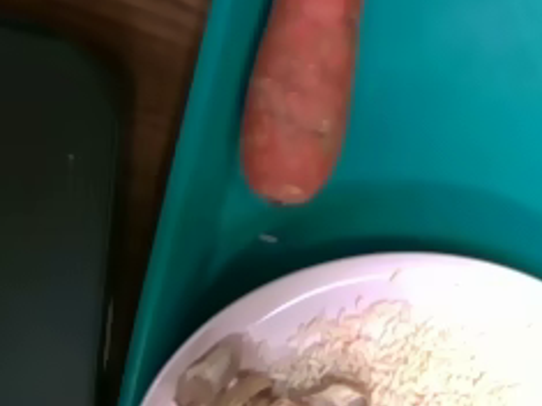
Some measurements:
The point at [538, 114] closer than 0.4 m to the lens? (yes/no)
Yes
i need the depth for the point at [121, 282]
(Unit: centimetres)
25.5 cm from the camera.
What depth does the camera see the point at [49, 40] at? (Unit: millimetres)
The point at [49, 40] sits about 234 mm away.
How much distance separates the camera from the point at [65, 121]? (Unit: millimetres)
It's roughly 240 mm from the lens.
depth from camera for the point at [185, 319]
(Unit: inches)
That's 9.9 in.
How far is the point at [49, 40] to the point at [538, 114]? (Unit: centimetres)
14.7 cm
